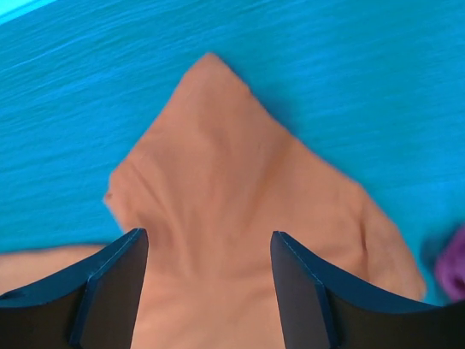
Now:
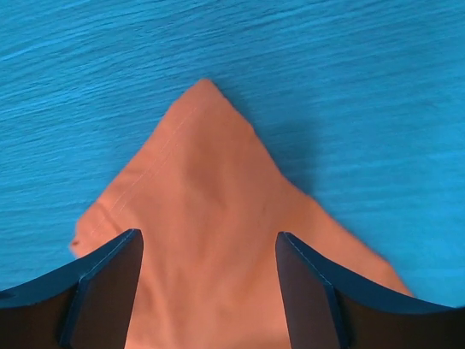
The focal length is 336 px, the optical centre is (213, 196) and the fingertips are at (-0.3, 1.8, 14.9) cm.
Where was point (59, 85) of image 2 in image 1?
[94, 69]
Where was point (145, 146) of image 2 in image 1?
[164, 111]
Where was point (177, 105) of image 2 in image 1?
[188, 76]
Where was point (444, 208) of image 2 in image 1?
[401, 139]
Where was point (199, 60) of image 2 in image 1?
[205, 39]
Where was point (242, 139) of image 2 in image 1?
[240, 97]
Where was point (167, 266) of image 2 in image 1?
[184, 206]
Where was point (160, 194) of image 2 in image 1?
[176, 147]
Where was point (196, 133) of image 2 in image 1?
[204, 96]
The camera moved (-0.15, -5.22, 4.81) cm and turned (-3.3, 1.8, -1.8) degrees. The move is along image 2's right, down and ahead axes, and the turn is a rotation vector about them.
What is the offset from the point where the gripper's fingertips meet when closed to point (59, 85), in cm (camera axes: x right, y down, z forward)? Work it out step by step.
Match in image 1: (94, 69)
Lens distortion: small
Without the rotation = (94, 69) rotated by (3.3, -1.8, 1.8) degrees = (83, 41)
Disparity in y = 41 − 85 = -44 px
Pixels from centre = 41 − 196 = -155 px
Depth = (focal length × move down − pixels from centre × move ahead) / disparity = (336 × (-5.22) − (-155) × 4.81) / (-44) = (-1753.92 − (-745.55)) / (-44) = -1008.37 / (-44) = 22.9 cm
Right of the camera = (x − centre x) × depth / focal length = (59 − 213) × 22.9 / 336 = -10.5 cm
Down from the camera = (y − centre y) × depth / focal length = (85 − 196) × 22.9 / 336 = -7.6 cm
Offset = (right, down, depth) − fingertips = (-10.5, -7.6, 22.9) − (-0.3, 1.8, 14.9) = (-10.2, -9.4, 8.0) cm
Between the fingers? no
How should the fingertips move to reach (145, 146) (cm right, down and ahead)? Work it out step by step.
Match in image 1: (164, 111)
Lens distortion: small
Without the rotation = (164, 111) rotated by (3.3, -1.8, 1.8) degrees = (155, 88)
Disparity in y = 88 − 146 = -58 px
Pixels from centre = 88 − 196 = -108 px
Depth = (focal length × move down − pixels from centre × move ahead) / disparity = (336 × (-5.22) − (-108) × 4.81) / (-58) = (-1753.92 − (-519.48)) / (-58) = -1234.44 / (-58) = 21.3 cm
Right of the camera = (x − centre x) × depth / focal length = (145 − 213) × 21.3 / 336 = -4.3 cm
Down from the camera = (y − centre y) × depth / focal length = (146 − 196) × 21.3 / 336 = -3.2 cm
Offset = (right, down, depth) − fingertips = (-4.3, -3.2, 21.3) − (-0.3, 1.8, 14.9) = (-4.0, -5.0, 6.4) cm
Between the fingers? no
